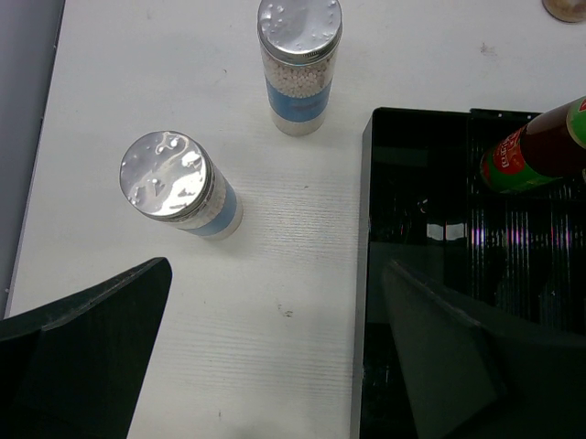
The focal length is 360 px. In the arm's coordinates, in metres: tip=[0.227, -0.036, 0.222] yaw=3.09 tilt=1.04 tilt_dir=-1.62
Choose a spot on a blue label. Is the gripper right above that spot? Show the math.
Blue label: pixel (291, 109)
Going straight down, the gripper lands at: (286, 274)
Gap right in the image ~ 0.006 m
Gap up in the image ~ 0.143 m
Image right, in the arm's axes = (cos(yaw), sin(yaw)) = (cos(3.09), sin(3.09)) = (-0.999, 0.052)
Image up, in the arm's axes = (-sin(yaw), cos(yaw)) = (-0.052, -0.999)
Move = gap right * image right + gap up * image up = 0.006 * (-0.999, 0.052) + 0.143 * (-0.052, -0.999) = (-0.013, -0.143) m
Target = tip + move = (0.227, -0.036) + (-0.013, -0.143) = (0.214, -0.179) m
Distance to move = sqrt((-0.013)**2 + (-0.143)**2) = 0.144 m
Lined up (within 0.02 m)? 0.144 >= 0.02, so no
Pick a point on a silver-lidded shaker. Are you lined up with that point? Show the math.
Silver-lidded shaker: pixel (171, 182)
Going straight down, the gripper lands at: (286, 274)
Gap right in the image ~ -0.069 m
Gap up in the image ~ 0.055 m
Image right, in the arm's axes = (cos(yaw), sin(yaw)) = (cos(3.09), sin(3.09)) = (-0.999, 0.052)
Image up, in the arm's axes = (-sin(yaw), cos(yaw)) = (-0.052, -0.999)
Move = gap right * image right + gap up * image up = -0.069 * (-0.999, 0.052) + 0.055 * (-0.052, -0.999) = (0.066, -0.059) m
Target = tip + move = (0.227, -0.036) + (0.066, -0.059) = (0.293, -0.095) m
Distance to move = sqrt(0.066**2 + (-0.059)**2) = 0.089 m
Lined up (within 0.02 m)? 0.089 >= 0.02, so no
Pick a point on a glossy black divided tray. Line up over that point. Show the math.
Glossy black divided tray: pixel (507, 251)
Going straight down, the gripper lands at: (286, 274)
Gap right in the image ~ 0.220 m
Gap up in the image ~ 0.023 m
Image right, in the arm's axes = (cos(yaw), sin(yaw)) = (cos(3.09), sin(3.09)) = (-0.999, 0.052)
Image up, in the arm's axes = (-sin(yaw), cos(yaw)) = (-0.052, -0.999)
Move = gap right * image right + gap up * image up = 0.220 * (-0.999, 0.052) + 0.023 * (-0.052, -0.999) = (-0.221, -0.012) m
Target = tip + move = (0.227, -0.036) + (-0.221, -0.012) = (0.006, -0.048) m
Distance to move = sqrt((-0.221)**2 + (-0.012)**2) = 0.221 m
Lined up to begin with (within 0.02 m)? 0.221 >= 0.02, so no
